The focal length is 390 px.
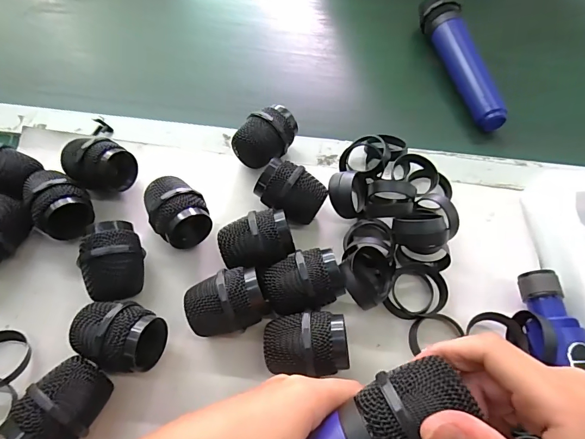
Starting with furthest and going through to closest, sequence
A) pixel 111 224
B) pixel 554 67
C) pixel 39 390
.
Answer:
1. pixel 554 67
2. pixel 111 224
3. pixel 39 390

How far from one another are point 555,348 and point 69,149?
0.42m

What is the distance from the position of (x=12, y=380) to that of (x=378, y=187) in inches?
12.80

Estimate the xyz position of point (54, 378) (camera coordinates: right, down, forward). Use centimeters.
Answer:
(-15.9, 10.6, 25.7)

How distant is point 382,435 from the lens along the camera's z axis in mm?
178

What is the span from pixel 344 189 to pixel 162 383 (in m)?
0.21

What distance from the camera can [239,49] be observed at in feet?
3.14

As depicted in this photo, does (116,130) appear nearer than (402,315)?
No

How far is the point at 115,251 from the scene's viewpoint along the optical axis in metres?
0.30

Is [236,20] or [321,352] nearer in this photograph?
[321,352]

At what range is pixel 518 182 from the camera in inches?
15.29

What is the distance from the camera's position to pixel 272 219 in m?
0.31

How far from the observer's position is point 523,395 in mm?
180

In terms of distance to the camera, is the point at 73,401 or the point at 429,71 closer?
the point at 73,401

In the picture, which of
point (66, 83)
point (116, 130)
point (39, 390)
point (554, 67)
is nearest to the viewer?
point (39, 390)

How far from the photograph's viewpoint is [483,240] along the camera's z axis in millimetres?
363

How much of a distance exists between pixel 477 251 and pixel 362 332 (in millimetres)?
137

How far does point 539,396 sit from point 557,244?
0.656 feet

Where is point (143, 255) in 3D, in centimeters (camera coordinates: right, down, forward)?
(-12.3, 2.9, 31.8)

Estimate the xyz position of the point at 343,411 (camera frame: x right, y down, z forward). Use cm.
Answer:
(2.6, 9.8, 19.7)

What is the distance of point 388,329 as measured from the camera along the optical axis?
316 mm

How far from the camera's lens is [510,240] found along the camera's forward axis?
0.36 metres

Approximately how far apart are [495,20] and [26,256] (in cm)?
66.4
